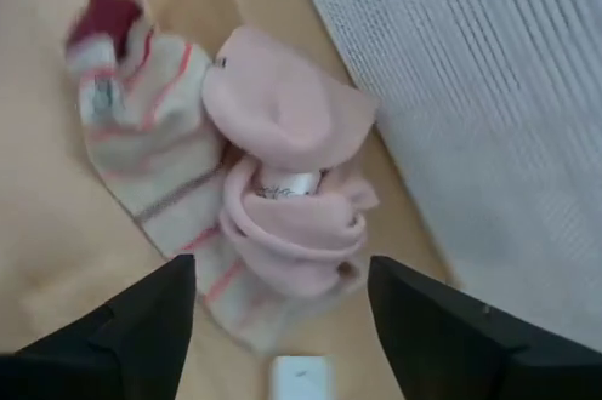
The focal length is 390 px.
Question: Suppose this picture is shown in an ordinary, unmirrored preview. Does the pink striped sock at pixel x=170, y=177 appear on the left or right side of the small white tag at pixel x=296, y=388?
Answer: left

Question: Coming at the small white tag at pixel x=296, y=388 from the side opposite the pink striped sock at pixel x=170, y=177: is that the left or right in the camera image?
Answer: right

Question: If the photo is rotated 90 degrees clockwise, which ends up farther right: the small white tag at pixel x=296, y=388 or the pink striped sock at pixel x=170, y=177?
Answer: the pink striped sock

